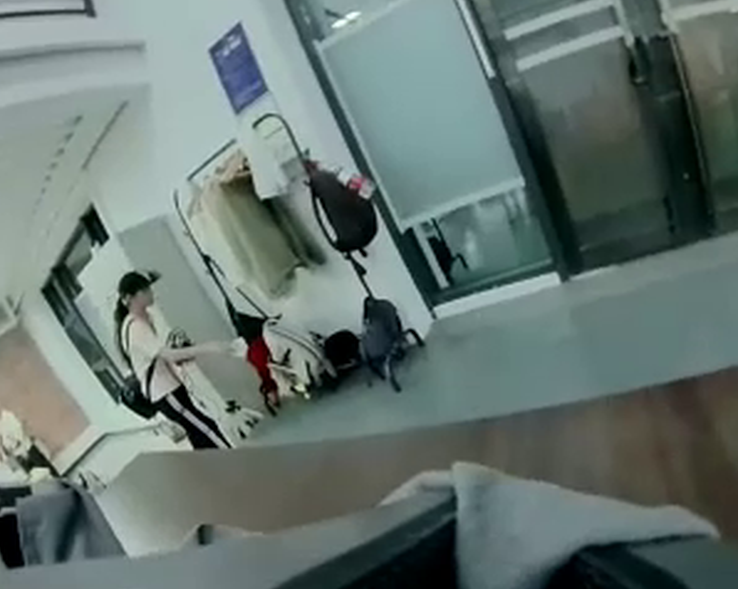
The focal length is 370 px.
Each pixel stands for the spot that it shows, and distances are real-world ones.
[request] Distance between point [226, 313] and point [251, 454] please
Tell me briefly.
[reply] roughly 8.9 ft
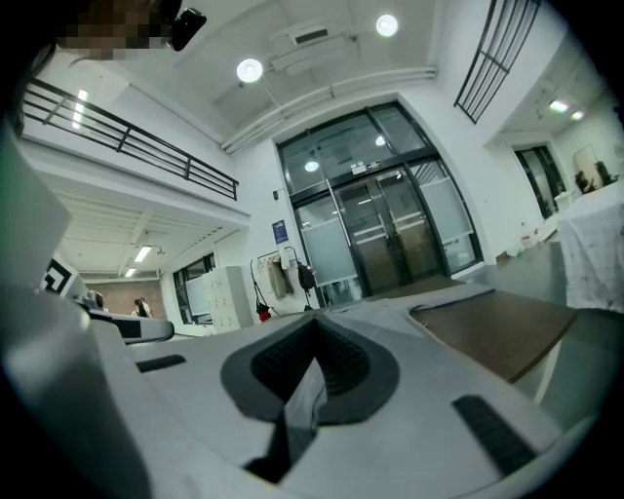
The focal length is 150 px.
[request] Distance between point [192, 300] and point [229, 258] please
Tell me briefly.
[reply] roughly 10.1 ft
